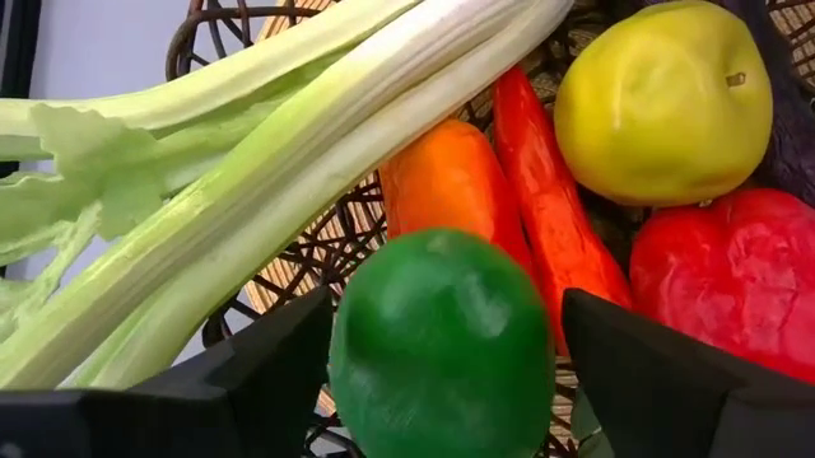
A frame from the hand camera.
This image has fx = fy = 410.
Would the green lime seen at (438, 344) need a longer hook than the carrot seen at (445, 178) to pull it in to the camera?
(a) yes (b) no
(b) no
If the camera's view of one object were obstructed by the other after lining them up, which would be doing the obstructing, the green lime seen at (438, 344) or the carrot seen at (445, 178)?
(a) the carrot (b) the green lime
(b) the green lime
